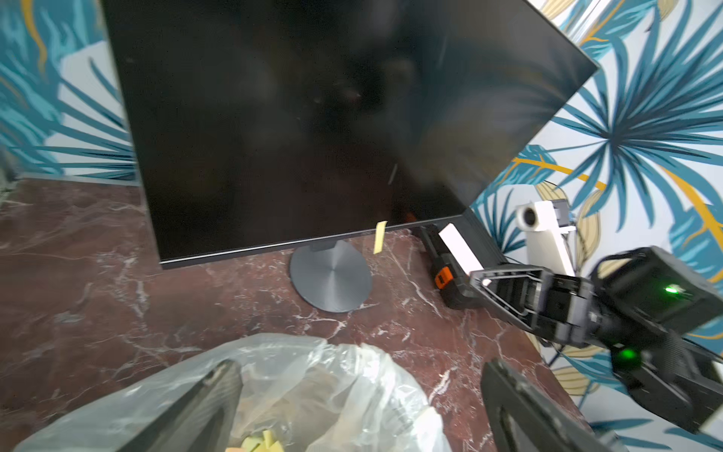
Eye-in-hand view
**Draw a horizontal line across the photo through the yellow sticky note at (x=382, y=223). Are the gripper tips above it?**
no

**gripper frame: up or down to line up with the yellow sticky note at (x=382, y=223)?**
down

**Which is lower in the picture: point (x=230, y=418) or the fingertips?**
point (x=230, y=418)

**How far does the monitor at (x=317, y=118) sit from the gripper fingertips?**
approximately 20.8 cm

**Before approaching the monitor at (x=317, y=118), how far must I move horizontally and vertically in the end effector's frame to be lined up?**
left by 4.1 cm; up by 6.4 cm

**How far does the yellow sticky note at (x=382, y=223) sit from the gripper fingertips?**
approximately 39.3 cm

